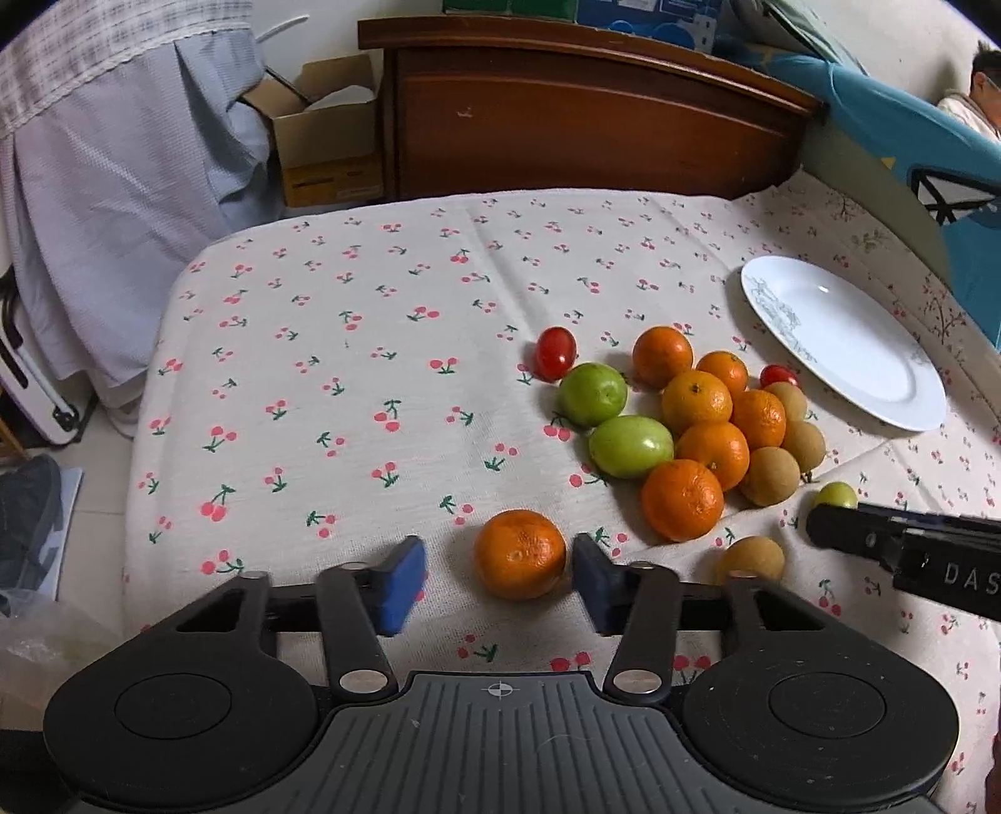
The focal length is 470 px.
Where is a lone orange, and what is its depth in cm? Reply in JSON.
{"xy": [518, 553], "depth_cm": 14.7}
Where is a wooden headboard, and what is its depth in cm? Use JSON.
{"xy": [581, 119], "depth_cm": 36.6}
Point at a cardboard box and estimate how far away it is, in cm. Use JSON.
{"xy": [326, 157], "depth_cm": 45.9}
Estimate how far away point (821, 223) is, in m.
0.366
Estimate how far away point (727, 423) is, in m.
0.187
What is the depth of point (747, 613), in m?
0.075
